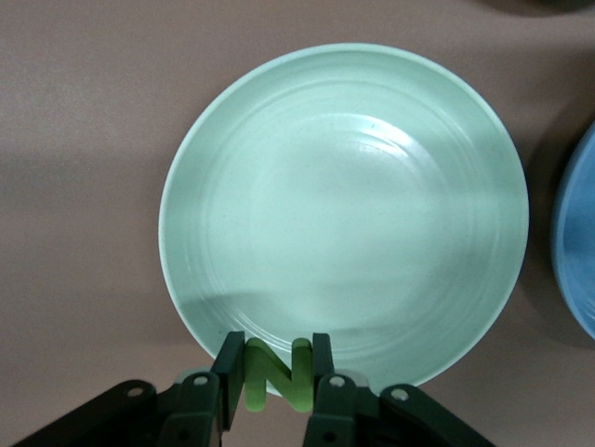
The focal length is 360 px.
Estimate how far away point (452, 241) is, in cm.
21.2
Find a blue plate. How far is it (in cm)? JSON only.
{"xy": [573, 242], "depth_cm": 20.5}
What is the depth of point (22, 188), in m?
0.201
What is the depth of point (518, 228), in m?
0.192
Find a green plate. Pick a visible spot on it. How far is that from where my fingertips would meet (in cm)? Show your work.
Where the fingertips would meet: pixel (277, 363), depth ~ 16.4 cm
Green plate: pixel (344, 200), depth ~ 20.7 cm
Ahead = object depth - fingertip depth = 20.7 - 16.4 = 4.3 cm
Right of the fingertips ~ 3.6 cm
Down from the fingertips ~ -7.8 cm
Straight-line distance = sqrt(ahead**2 + right**2 + down**2) = sqrt(4.3**2 + 3.6**2 + (-7.8)**2) = 9.6 cm
